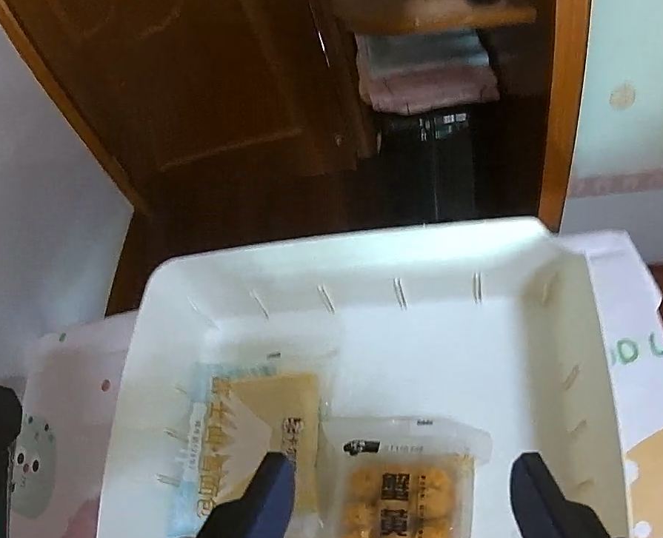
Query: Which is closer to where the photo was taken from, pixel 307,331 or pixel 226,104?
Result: pixel 307,331
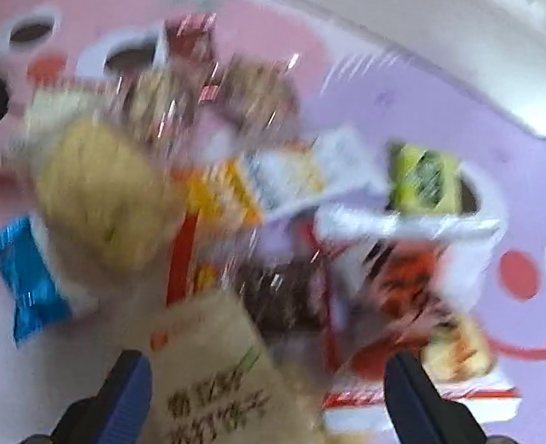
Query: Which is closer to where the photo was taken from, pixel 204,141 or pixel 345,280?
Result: pixel 345,280
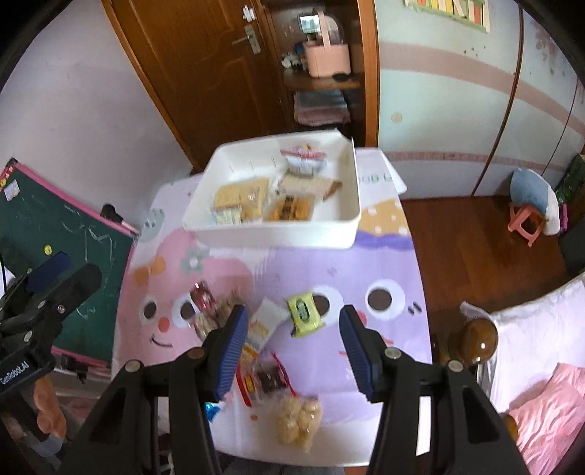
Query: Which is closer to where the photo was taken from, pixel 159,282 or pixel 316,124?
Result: pixel 159,282
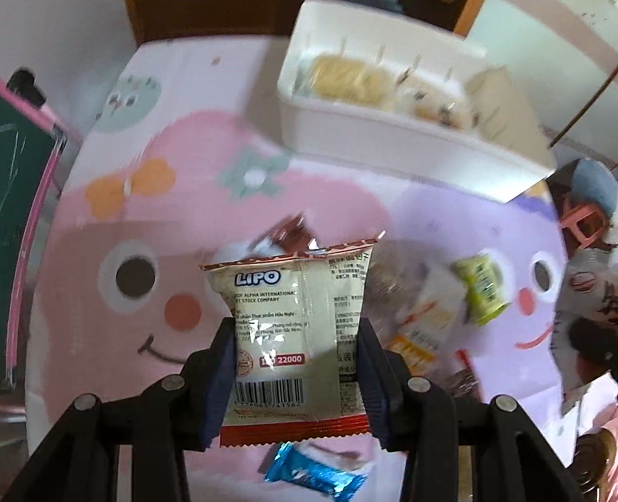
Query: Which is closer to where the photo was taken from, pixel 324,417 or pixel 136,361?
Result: pixel 324,417
